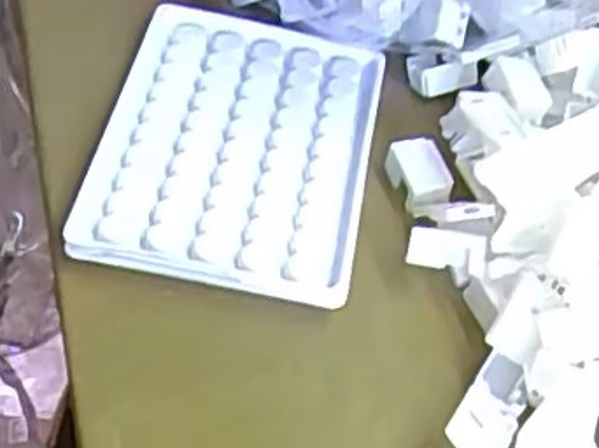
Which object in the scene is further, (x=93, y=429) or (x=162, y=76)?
(x=162, y=76)

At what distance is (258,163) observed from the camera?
1.195ft

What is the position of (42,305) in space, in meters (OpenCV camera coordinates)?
(-0.096, 0.031, 0.383)

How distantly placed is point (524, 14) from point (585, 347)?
0.455 ft

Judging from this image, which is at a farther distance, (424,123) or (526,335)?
(424,123)

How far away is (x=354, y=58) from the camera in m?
0.41

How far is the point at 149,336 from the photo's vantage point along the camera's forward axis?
1.058 ft

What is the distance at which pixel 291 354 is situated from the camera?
1.070 feet

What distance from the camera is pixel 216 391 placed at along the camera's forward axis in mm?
313

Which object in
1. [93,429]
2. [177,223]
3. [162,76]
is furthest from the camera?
[162,76]

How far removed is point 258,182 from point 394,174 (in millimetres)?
54

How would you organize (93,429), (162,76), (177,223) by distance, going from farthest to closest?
(162,76)
(177,223)
(93,429)

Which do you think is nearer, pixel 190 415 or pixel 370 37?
pixel 190 415

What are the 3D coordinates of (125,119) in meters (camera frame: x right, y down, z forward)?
(-0.063, -0.037, 0.369)

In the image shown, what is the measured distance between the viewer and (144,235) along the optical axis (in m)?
0.34

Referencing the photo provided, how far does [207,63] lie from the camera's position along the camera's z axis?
0.39 m

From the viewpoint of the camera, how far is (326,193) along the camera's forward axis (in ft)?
1.18

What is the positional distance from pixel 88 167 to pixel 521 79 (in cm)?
16.5

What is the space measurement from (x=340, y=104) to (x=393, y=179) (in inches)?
1.51

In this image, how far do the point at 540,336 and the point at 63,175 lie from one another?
17.2 cm

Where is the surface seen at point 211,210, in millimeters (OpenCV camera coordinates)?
(-30, -4, 348)

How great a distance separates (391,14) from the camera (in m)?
0.38

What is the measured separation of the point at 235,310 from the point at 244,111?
0.09 m
